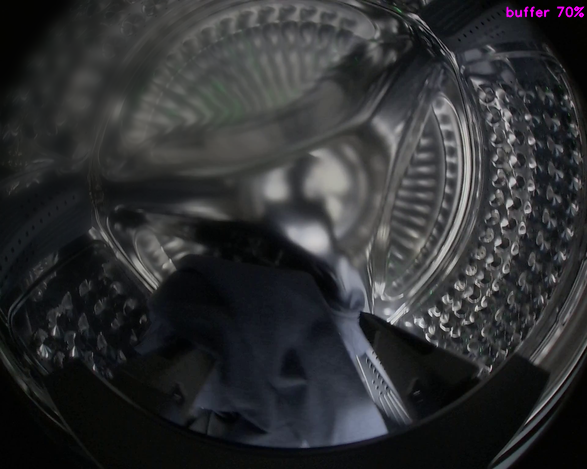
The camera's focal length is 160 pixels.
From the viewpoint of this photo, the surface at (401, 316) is 0.22 m away.
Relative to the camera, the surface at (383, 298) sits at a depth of 0.21 m.
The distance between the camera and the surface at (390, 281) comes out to 0.20 m.
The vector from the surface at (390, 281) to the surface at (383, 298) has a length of 0.03 m.
